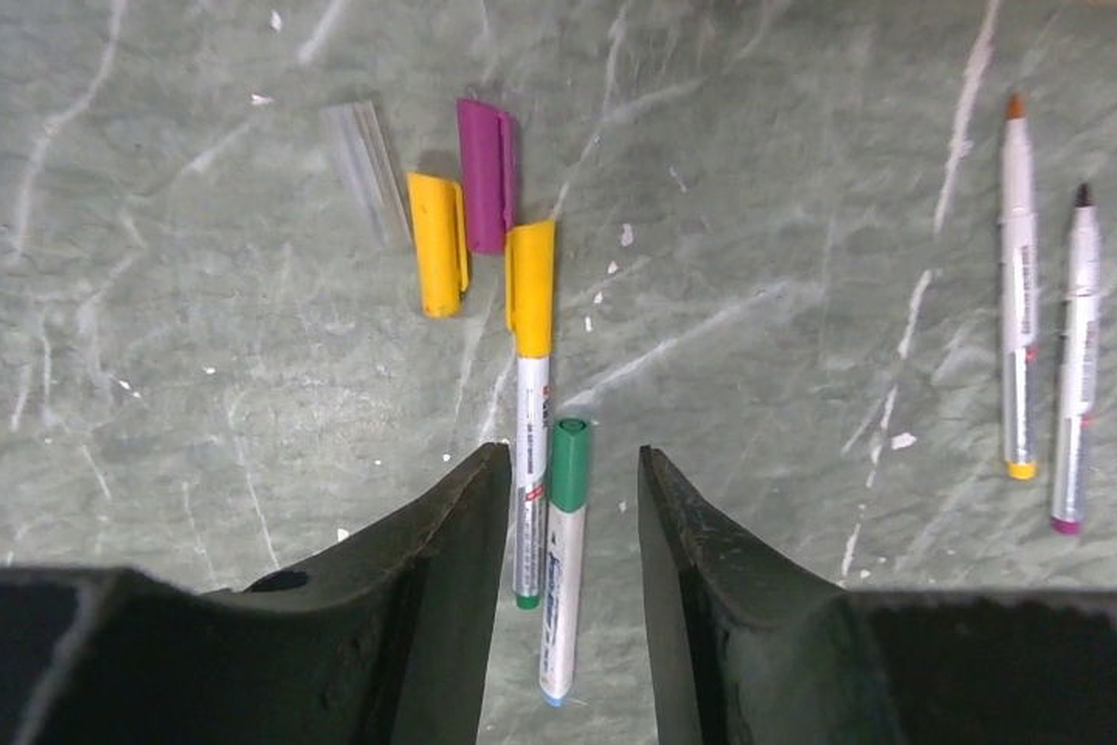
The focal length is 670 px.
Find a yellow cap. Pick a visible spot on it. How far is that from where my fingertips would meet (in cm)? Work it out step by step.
Where the fingertips would meet: pixel (574, 455), depth ≈ 14.9 cm
Yellow cap: pixel (436, 194), depth ≈ 18.6 cm
Forward = object depth - fingertip depth = 18.6 - 14.9 = 3.7 cm
Right of the fingertips ≈ -4.0 cm
Down from the fingertips ≈ -6.8 cm
Total distance = √(forward² + right² + down²) = √(3.7² + (-4.0)² + (-6.8)²) = 8.7 cm
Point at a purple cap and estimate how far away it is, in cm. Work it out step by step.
Position in the image: (481, 120)
Edges: (483, 102), (495, 254)
Size in the image = √((495 - 483)² + (254 - 102)²) = 152 px
Actual size ≈ 4.1 cm
Depth = focal length · actual size / size in the image = 670 · 4.1 / 152 = 18.1 cm
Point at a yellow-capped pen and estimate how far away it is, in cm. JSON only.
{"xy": [528, 270], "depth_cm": 19.6}
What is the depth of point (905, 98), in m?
0.199
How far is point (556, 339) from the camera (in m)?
0.217
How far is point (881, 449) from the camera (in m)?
0.246
